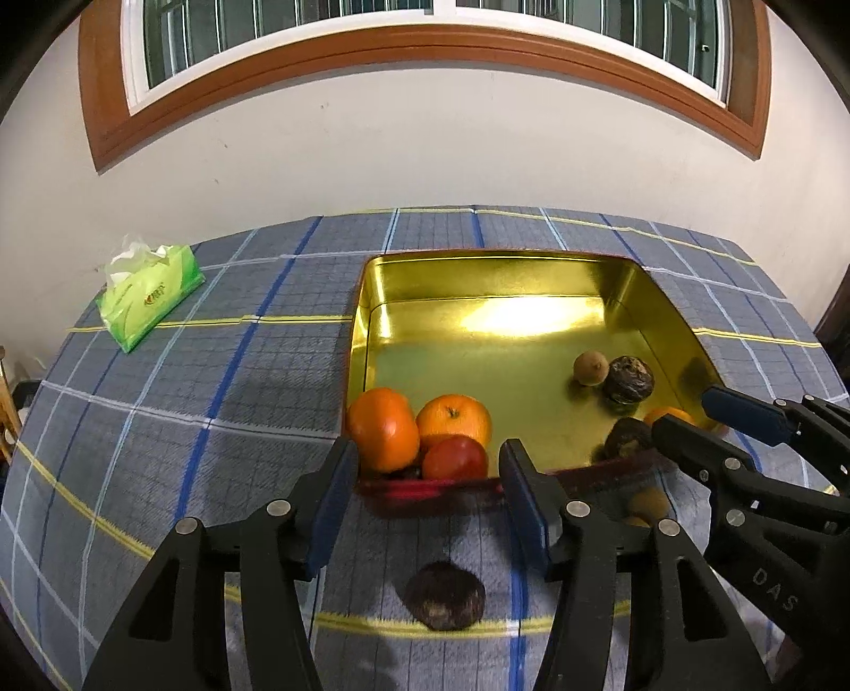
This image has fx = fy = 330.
Reading the image from its top edge downward, does the red fruit @ (458, 456) come before the dark fruit @ (444, 596)?
Answer: Yes
Treating the picture as a map oriented with south at the top, which is further south: the red fruit @ (458, 456) or the dark fruit @ (444, 596)?
Answer: The red fruit
